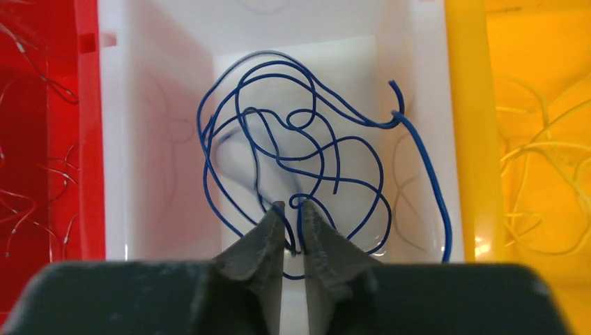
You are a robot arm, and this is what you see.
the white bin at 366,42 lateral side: right
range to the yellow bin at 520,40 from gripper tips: 14.2 cm
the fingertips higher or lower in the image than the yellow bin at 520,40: lower
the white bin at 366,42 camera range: 16.5 cm
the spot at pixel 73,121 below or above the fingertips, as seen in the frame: above
